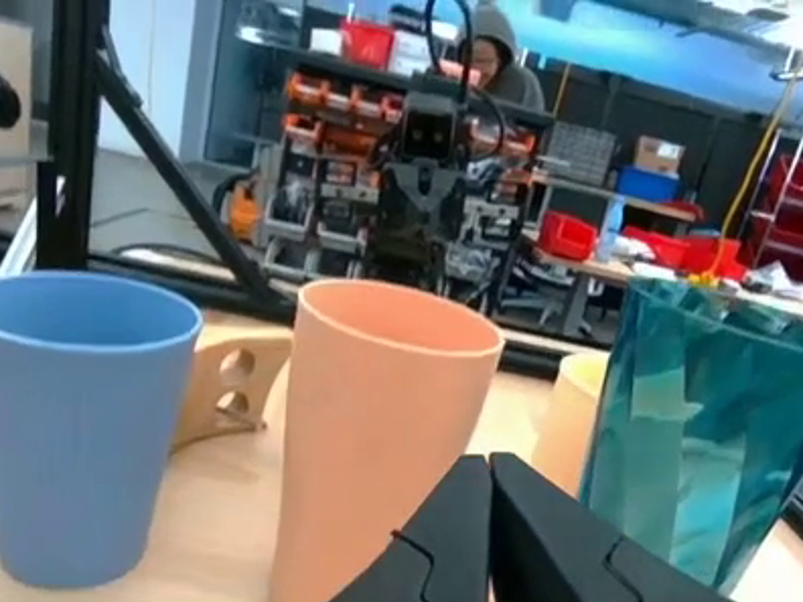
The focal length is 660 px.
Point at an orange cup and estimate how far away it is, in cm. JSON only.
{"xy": [398, 351], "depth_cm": 20.5}
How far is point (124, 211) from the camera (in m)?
3.70
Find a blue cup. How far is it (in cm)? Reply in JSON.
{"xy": [78, 483], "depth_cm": 23.0}
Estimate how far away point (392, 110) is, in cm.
220.8
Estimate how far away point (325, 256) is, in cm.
230.9
